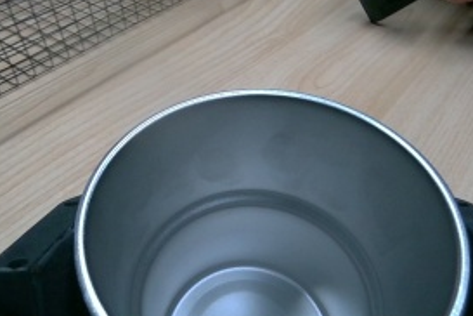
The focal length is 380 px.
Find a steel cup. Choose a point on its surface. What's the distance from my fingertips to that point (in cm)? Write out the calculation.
Where the fingertips would meet: at (257, 210), depth ≈ 11.2 cm
Steel cup: at (271, 249), depth ≈ 12.6 cm
Forward = object depth − fingertip depth = 12.6 − 11.2 = 1.4 cm
Right of the fingertips ≈ 0.6 cm
Down from the fingertips ≈ 1.4 cm
Total distance = √(forward² + right² + down²) = √(1.4² + 0.6² + 1.4²) = 2.1 cm
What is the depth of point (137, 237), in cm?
9.3
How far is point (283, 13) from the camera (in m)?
0.31
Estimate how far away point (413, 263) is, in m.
0.08
